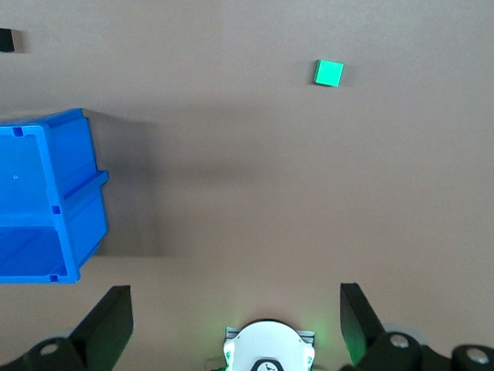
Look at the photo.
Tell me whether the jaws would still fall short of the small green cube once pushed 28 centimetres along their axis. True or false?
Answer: true
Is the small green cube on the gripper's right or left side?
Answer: right
